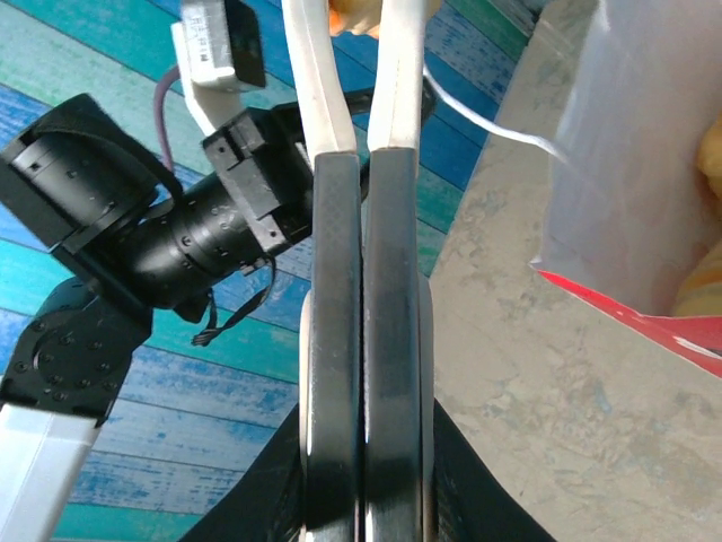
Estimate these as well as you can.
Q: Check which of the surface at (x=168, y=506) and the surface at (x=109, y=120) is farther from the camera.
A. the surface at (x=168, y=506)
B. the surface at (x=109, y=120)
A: A
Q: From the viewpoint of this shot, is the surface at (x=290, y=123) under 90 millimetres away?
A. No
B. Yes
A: A
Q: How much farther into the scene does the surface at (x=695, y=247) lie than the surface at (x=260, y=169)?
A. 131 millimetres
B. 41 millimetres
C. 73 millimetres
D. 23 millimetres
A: B
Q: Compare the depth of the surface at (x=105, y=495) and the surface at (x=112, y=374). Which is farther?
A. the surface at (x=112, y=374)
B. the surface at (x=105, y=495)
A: B
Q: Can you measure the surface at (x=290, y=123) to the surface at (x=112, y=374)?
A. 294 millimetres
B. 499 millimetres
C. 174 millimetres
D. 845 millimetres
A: C
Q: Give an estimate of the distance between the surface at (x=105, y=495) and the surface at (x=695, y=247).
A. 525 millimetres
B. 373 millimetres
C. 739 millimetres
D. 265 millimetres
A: C
